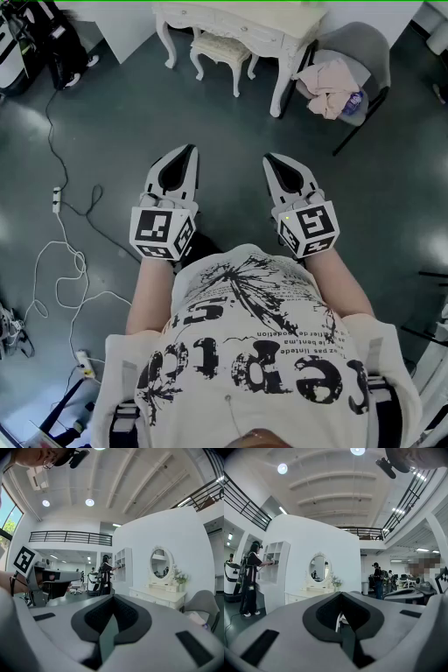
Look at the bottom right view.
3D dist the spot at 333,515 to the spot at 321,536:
4.65 metres
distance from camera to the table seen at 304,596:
0.94 metres
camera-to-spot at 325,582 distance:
1.33 metres
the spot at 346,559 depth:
1.42 metres
